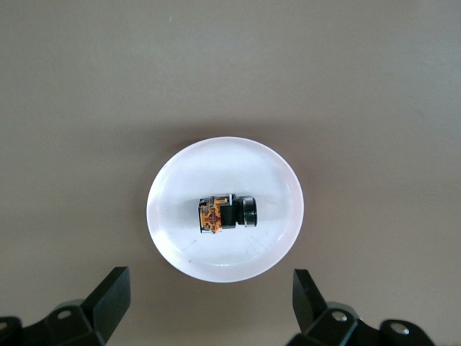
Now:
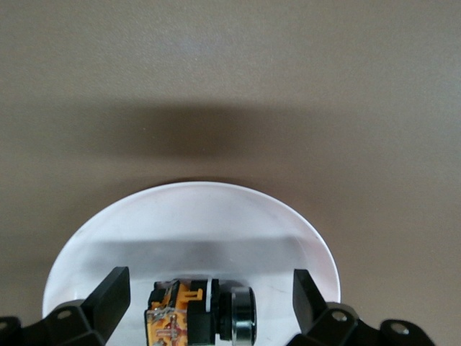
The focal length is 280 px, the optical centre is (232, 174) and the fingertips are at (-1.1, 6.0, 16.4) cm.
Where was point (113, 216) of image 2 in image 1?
[178, 160]
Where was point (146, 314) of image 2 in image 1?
[199, 208]
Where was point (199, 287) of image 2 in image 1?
[225, 198]
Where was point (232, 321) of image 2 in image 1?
[244, 213]
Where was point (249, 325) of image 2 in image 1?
[253, 214]
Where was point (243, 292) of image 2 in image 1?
[249, 200]
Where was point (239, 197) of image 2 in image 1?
[244, 146]
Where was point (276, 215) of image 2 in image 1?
[264, 156]
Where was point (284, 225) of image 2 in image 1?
[270, 162]
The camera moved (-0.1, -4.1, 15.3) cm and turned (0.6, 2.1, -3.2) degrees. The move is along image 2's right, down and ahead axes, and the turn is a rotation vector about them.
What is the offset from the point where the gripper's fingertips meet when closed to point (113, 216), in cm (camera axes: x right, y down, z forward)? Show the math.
In image 1: (178, 160)
Lens distortion: small
Without the rotation = (178, 160) rotated by (-0.6, -2.1, 3.2) degrees = (168, 160)
Parallax in y = 160 - 216 = -56 px
Pixels from centre = 160 - 174 = -14 px
Depth = (focal length × move down - pixels from centre × move ahead) / parallax = (280 × (-4.1) - (-14) × 15.3) / (-56) = (-1148 - (-214.2)) / (-56) = -933.8 / (-56) = 16.7 cm
Right of the camera = (x - centre x) × depth / focal length = (113 - 232) × 16.7 / 280 = -7.1 cm
Down from the camera = (y - centre y) × depth / focal length = (216 - 174) × 16.7 / 280 = 2.5 cm
Offset = (right, down, depth) - fingertips = (-7.1, 2.5, 16.7) - (-1.1, 6.0, 16.4) = (-6.0, -3.5, 0.3) cm
Is that point where the fingertips would close? no
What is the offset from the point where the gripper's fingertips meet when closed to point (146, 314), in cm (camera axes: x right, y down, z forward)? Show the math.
In image 1: (199, 208)
Lens distortion: small
Without the rotation = (199, 208) rotated by (-0.6, -2.1, 3.2) degrees = (187, 209)
Parallax in y = 209 - 314 = -105 px
Pixels from centre = 209 - 174 = 35 px
Depth = (focal length × move down - pixels from centre × move ahead) / parallax = (280 × (-4.1) - 35 × 15.3) / (-105) = (-1148 - 535.5) / (-105) = -1683.5 / (-105) = 16.0 cm
Right of the camera ≈ -5.0 cm
Down from the camera ≈ 8.1 cm
Offset = (right, down, depth) - fingertips = (-5.0, 8.1, 16.0) - (-1.1, 6.0, 16.4) = (-3.9, 2.1, -0.4) cm
Is that point where the fingertips would close? no
